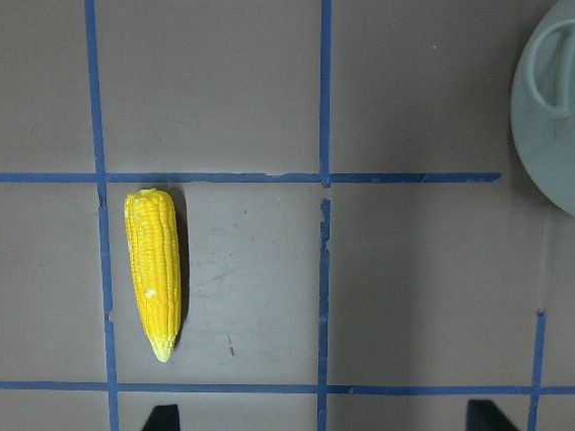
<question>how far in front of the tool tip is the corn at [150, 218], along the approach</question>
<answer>Around 12.3 inches.</answer>
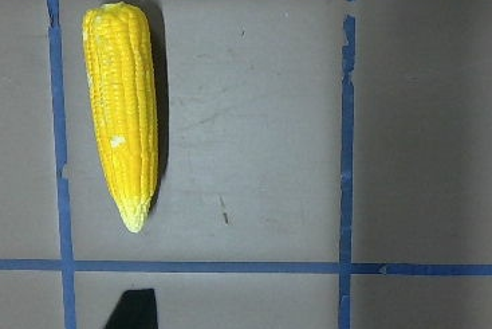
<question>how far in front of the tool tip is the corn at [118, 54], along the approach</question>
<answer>Around 12.3 inches.</answer>
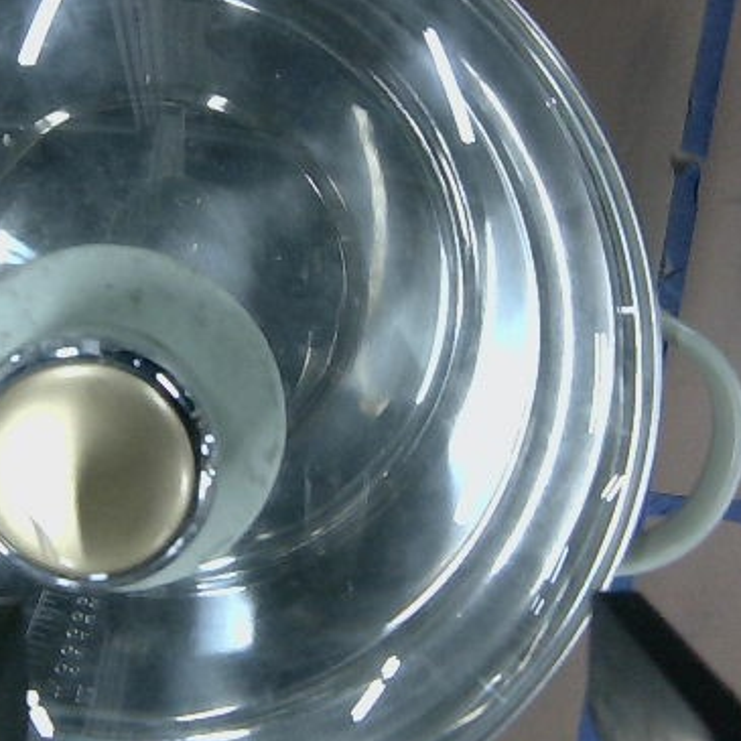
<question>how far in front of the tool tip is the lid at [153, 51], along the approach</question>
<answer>Around 5.1 inches.</answer>
